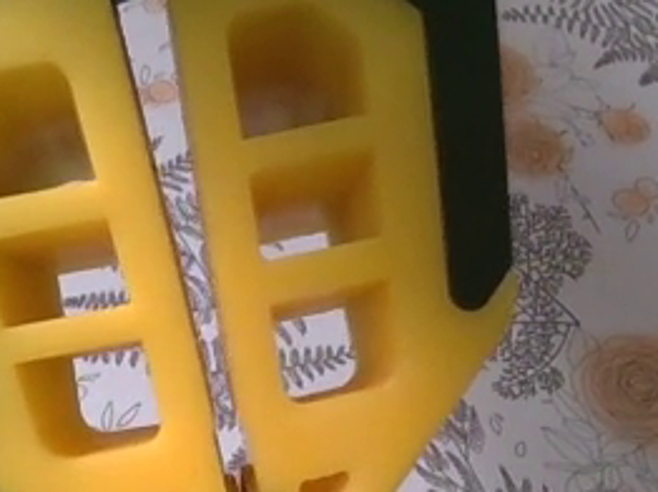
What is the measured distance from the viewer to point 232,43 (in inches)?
3.42

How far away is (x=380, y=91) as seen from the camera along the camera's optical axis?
0.09 m

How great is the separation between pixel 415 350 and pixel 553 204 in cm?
27.9

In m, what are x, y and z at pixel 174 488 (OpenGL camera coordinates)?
(-0.015, -0.023, -0.092)

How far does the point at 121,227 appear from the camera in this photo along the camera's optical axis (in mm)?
87

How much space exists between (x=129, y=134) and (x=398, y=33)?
2.5 centimetres

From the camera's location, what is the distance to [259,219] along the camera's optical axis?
95 mm

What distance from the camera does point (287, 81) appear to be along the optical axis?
0.10 m

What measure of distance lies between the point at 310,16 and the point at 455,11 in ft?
0.04

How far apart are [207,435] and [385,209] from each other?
27 mm

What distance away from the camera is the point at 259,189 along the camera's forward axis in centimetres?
9.0

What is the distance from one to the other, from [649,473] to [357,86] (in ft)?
0.80

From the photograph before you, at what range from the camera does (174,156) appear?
1.214 feet

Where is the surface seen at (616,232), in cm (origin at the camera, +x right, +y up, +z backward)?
(10.1, 0.5, -35.5)

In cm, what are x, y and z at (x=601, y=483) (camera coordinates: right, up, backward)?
(8.1, -7.1, -29.5)

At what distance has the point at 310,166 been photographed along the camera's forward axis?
9.0 cm

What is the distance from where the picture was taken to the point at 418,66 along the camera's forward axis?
8.9cm
